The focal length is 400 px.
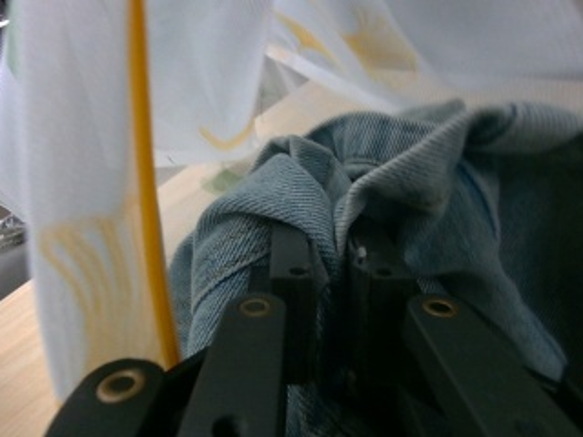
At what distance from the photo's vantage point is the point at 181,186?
460mm

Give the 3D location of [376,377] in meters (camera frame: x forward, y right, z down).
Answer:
(0.082, 0.018, 0.033)

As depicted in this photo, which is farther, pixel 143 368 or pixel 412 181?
pixel 412 181

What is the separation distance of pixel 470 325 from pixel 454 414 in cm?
1.8

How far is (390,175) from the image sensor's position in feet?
0.312

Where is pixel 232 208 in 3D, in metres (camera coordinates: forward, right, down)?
(0.100, -0.015, -0.003)

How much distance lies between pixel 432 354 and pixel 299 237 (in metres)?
0.041

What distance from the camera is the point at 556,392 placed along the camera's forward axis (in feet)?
0.195

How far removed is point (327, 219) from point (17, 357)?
0.334m

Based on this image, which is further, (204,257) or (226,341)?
(204,257)

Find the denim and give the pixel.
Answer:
(490,208)

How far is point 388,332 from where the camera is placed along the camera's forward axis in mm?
80

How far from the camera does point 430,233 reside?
10.3 centimetres

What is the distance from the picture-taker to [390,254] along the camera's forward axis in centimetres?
8.6

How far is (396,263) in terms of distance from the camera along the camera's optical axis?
0.272 feet

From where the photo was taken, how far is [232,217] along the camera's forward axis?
0.101 m

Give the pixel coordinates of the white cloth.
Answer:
(77, 137)

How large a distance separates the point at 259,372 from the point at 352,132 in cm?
9.6
